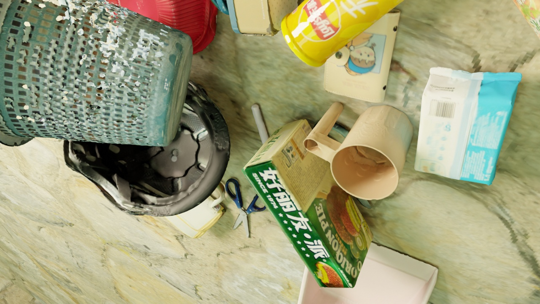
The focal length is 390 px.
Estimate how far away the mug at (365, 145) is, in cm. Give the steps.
Edges: (303, 141), (411, 141)
True size ≈ 14.1 cm
Size in the image = 411 - 303 = 108 px
Depth = focal length × true size / size in the image = 390 × 14.1 / 108 = 50.9 cm
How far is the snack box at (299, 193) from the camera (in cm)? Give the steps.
Edges: (269, 136), (355, 283)
True size ≈ 25.5 cm
Size in the image = √((355 - 269)² + (283 - 136)²) = 170 px
Depth = focal length × true size / size in the image = 390 × 25.5 / 170 = 58.5 cm
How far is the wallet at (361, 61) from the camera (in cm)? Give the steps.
Edges: (393, 9), (376, 103)
True size ≈ 11.9 cm
Size in the image = √((393 - 376)² + (103 - 9)²) = 96 px
Depth = focal length × true size / size in the image = 390 × 11.9 / 96 = 48.3 cm
